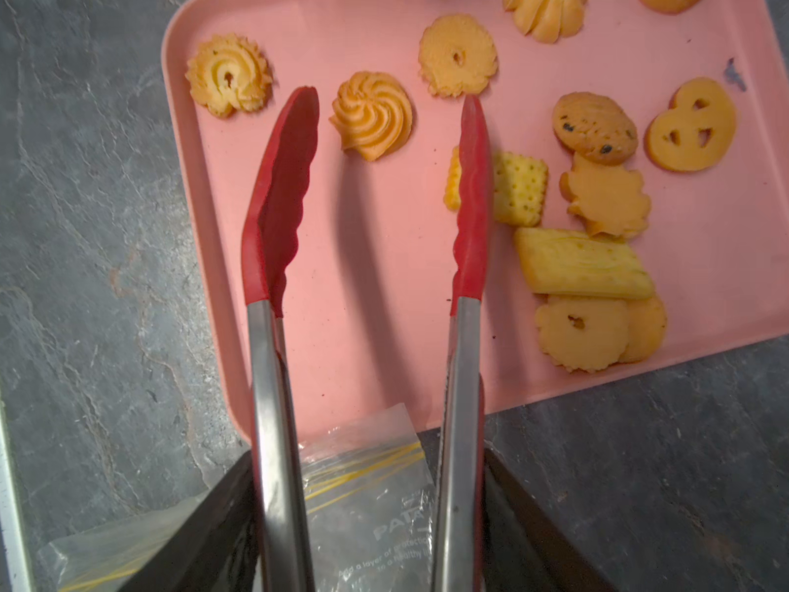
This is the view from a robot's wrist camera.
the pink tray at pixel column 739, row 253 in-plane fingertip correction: right by 0.192m, then up by 0.025m
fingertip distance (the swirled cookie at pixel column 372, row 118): 0.144m
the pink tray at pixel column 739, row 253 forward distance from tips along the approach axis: 0.101m
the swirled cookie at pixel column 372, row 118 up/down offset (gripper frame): up by 0.084m
